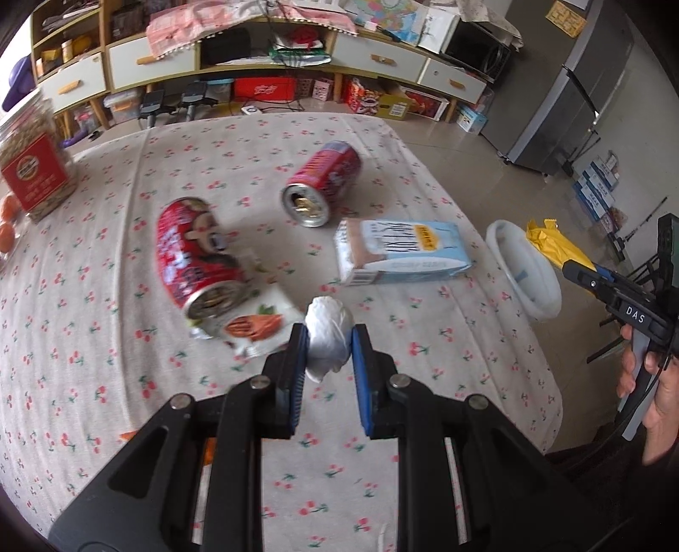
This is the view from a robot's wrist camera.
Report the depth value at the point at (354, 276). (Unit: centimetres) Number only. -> 20.5
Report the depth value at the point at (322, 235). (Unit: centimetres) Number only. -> 24.4
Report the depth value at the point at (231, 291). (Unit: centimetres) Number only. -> 17.0
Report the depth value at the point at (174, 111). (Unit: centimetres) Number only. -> 78.3
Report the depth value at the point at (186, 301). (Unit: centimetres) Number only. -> 14.4
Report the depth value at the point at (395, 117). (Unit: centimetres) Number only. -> 112.0
